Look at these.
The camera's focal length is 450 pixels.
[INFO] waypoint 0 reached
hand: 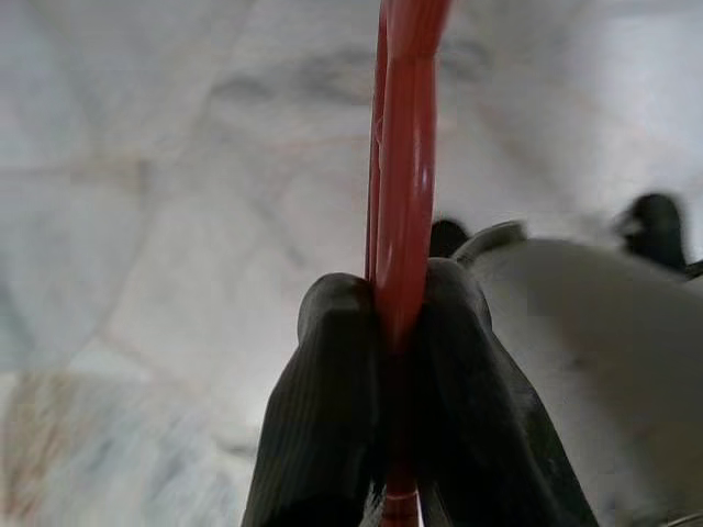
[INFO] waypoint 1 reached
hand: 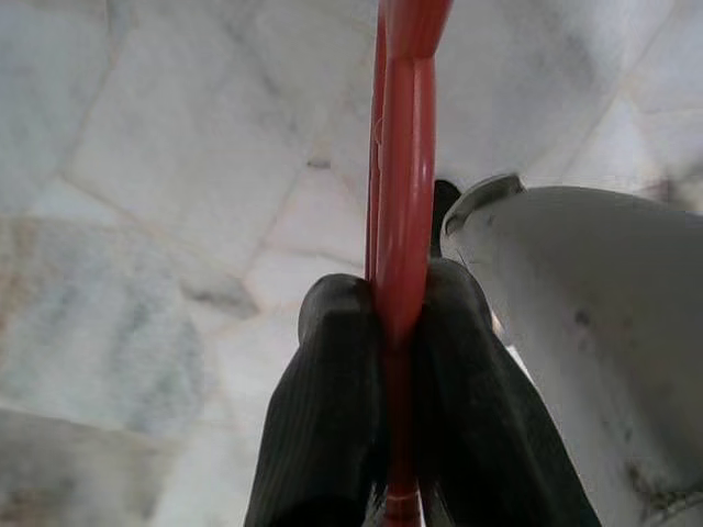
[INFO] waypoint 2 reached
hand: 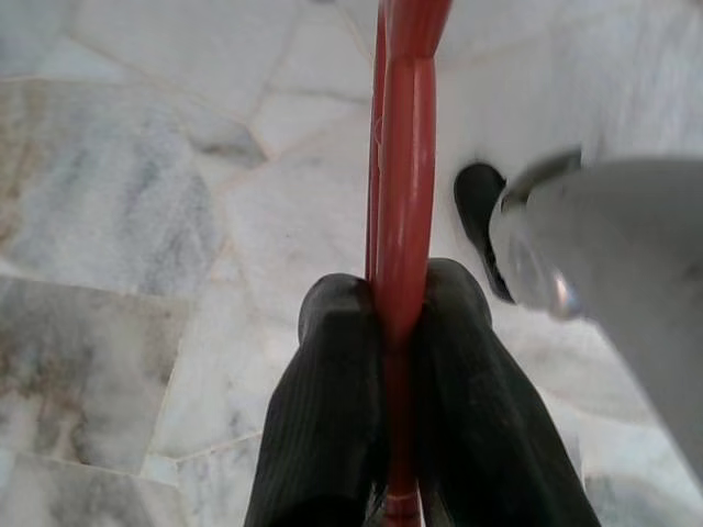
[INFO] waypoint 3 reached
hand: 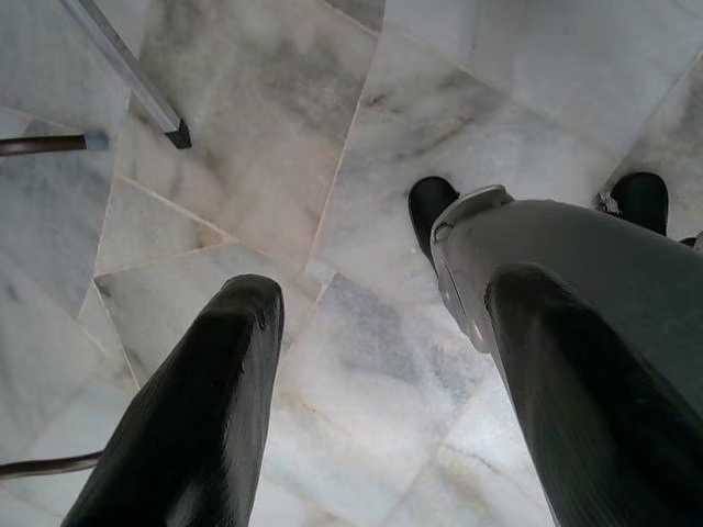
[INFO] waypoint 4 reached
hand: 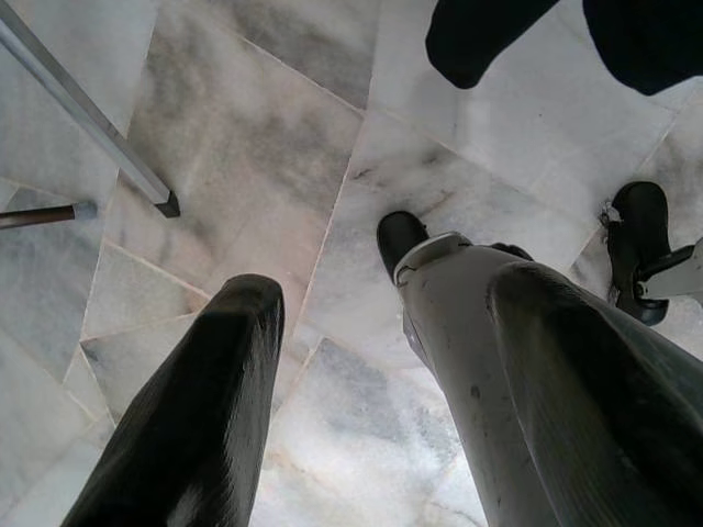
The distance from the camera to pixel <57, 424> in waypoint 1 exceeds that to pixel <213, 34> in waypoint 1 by 127 mm.
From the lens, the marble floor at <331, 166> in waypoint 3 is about 608 mm away.
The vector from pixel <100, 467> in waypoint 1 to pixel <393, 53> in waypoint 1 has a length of 874 mm.
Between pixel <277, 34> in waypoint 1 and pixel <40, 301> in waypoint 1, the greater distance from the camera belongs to pixel <40, 301> in waypoint 1.
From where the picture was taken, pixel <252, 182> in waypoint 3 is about 626 mm away.
